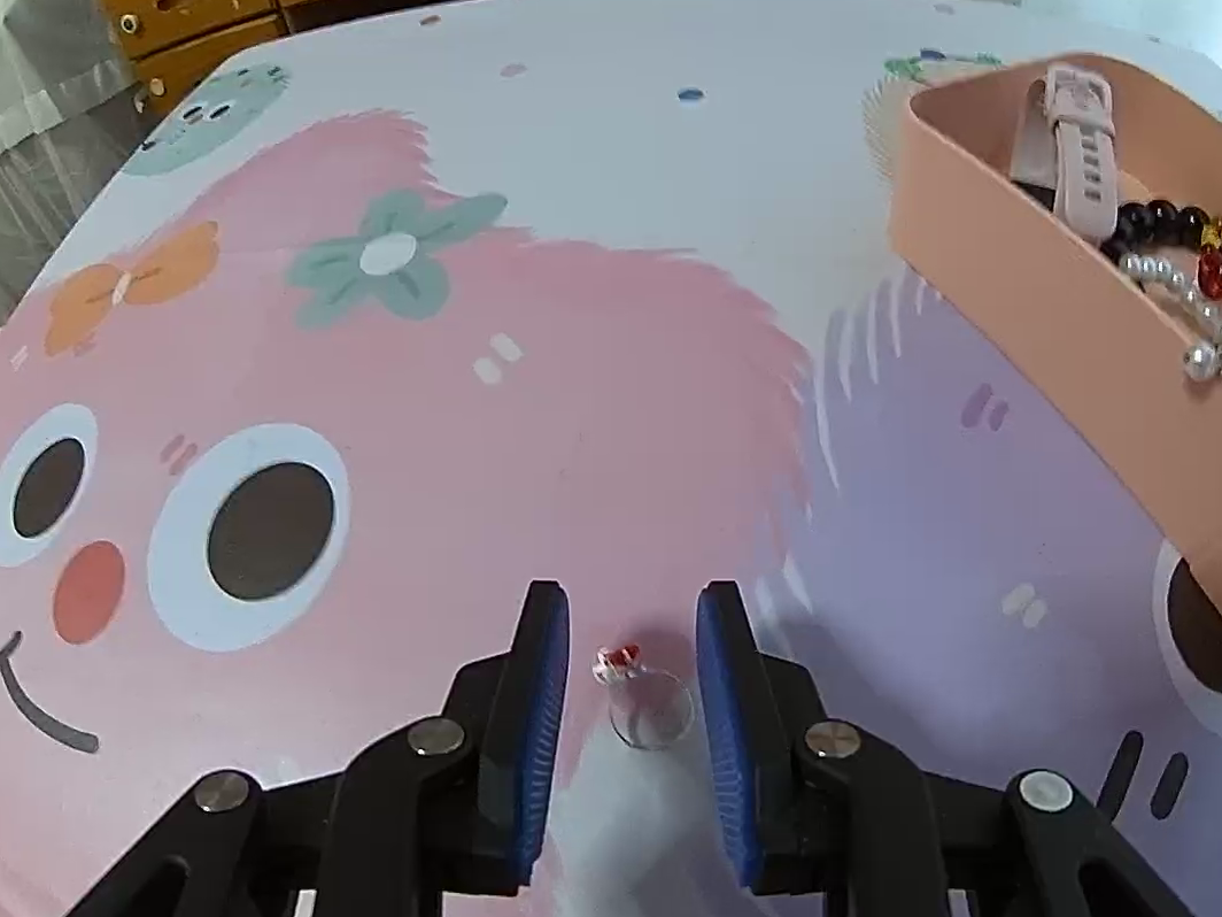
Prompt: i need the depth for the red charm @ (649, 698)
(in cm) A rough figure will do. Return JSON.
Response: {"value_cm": 14}

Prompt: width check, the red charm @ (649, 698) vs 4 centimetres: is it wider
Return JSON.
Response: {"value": false}

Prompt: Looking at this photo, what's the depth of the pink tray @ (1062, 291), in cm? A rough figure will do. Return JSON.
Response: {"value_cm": 14}

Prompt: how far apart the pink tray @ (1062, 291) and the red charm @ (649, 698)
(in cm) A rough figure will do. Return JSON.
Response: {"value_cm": 13}

